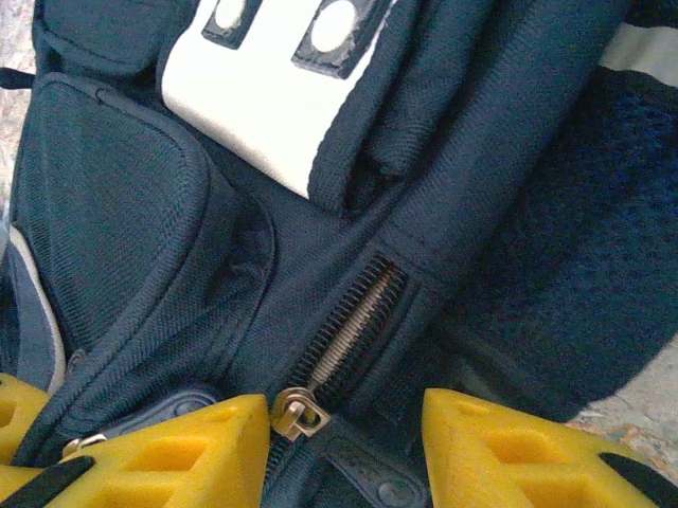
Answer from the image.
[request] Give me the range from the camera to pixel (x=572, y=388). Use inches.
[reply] That's 4.0 inches.
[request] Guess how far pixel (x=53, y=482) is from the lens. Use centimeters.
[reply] It's roughly 5.8 centimeters from the lens.
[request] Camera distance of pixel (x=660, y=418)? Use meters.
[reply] The camera is 0.123 meters from pixel (x=660, y=418).
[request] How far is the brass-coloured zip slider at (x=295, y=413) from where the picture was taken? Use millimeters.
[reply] Its depth is about 95 millimeters.
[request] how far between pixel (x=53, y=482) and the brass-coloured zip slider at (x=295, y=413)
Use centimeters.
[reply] Roughly 4.8 centimeters in a straight line.
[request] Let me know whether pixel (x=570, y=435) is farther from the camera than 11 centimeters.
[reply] No.
